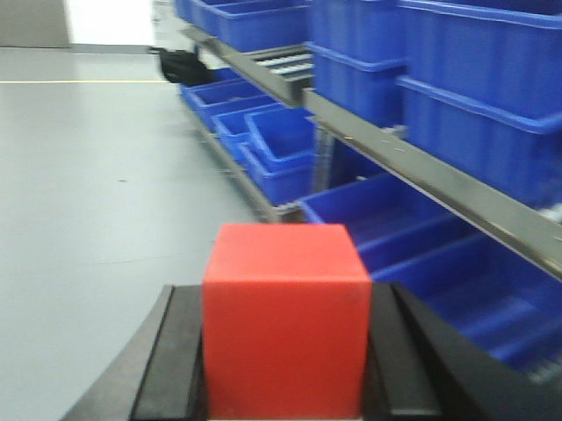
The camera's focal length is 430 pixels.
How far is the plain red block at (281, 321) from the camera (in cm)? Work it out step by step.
Physical span ~ 3.0 cm
Opposite edges: (204, 321), (367, 321)
Span in pixels = 367 - 204 = 163 px
Depth = focal length * physical span / span in pixels = 430 * 3.0 / 163 = 7.9 cm
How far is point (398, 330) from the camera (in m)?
0.095
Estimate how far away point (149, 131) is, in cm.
347.9
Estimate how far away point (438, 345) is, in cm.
8.3
